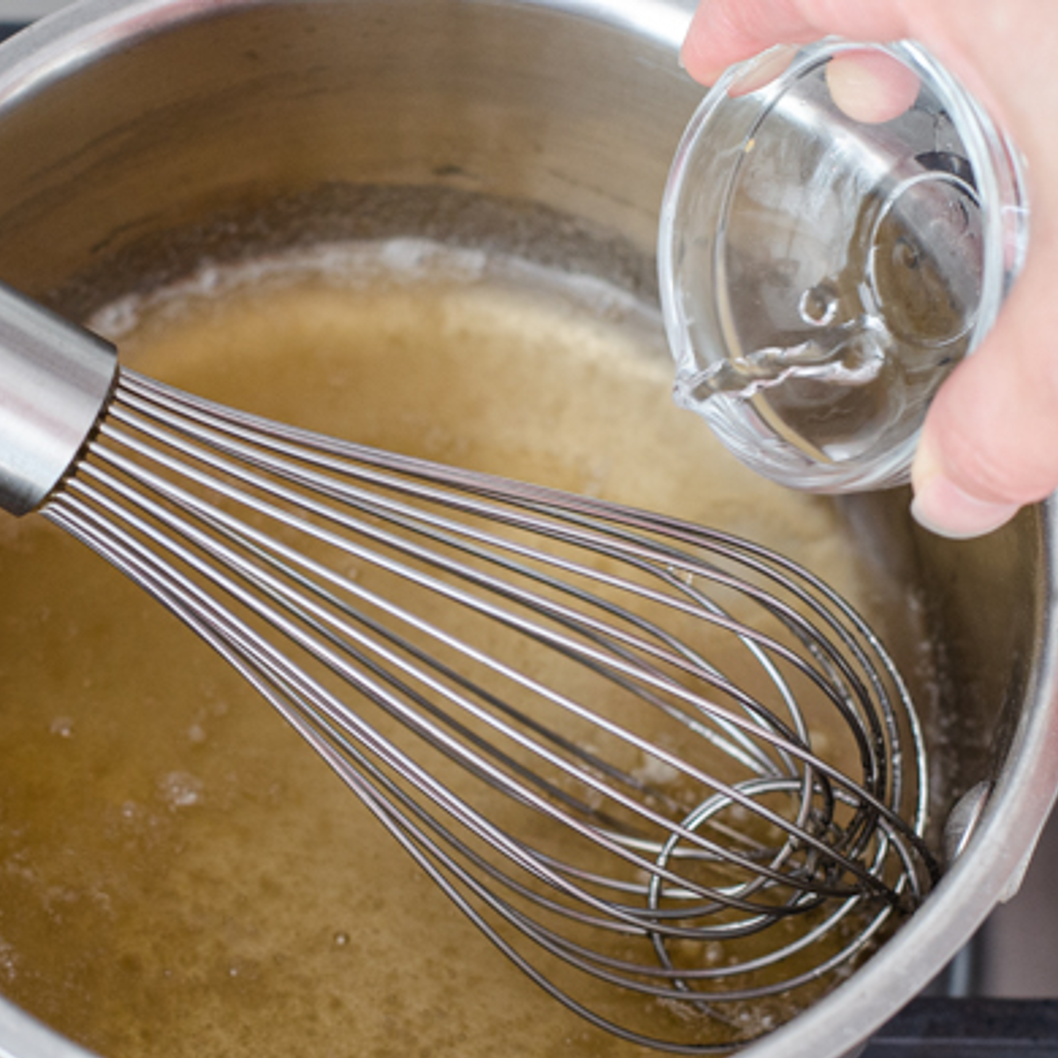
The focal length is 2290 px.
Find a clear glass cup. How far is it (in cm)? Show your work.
Pixel: (834, 259)
Endpoints: (785, 481), (883, 47)
Span in the image = √((883 - 785)² + (481 - 47)²) = 445 px
Real span ≈ 5.9 cm
Distance from the camera = focal length × real span / span in the image = 2290 × 5.9 / 445 = 30.4 cm
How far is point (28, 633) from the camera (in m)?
0.341
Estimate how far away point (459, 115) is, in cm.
34.3
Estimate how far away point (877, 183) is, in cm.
30.5
